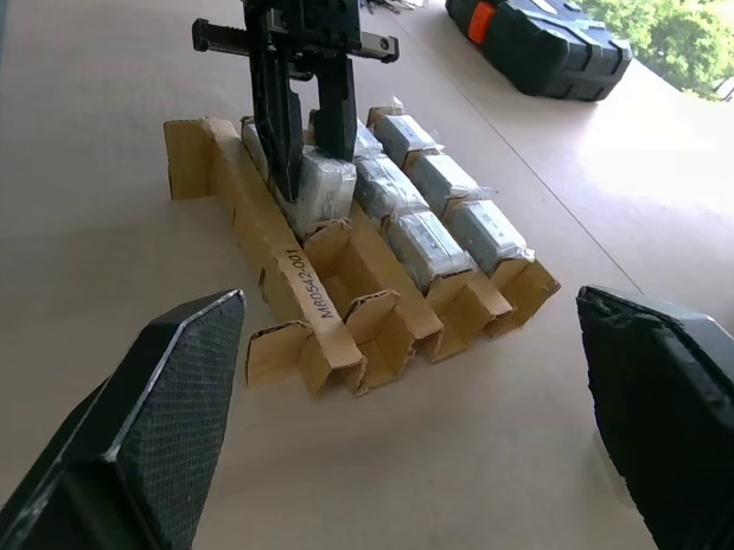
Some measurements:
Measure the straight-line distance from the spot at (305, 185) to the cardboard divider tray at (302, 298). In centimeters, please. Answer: The real-world distance between the spot at (305, 185) and the cardboard divider tray at (302, 298) is approximately 6.0 centimeters.
